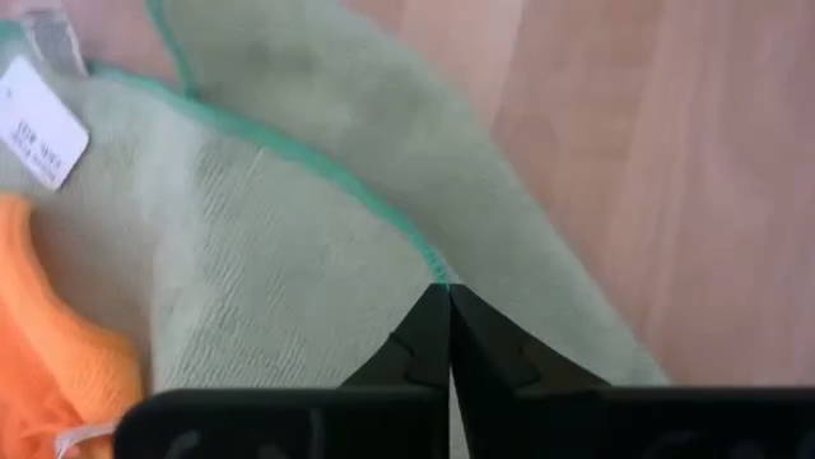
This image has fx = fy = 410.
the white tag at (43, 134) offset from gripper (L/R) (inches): left: 7
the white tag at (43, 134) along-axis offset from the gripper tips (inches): 3
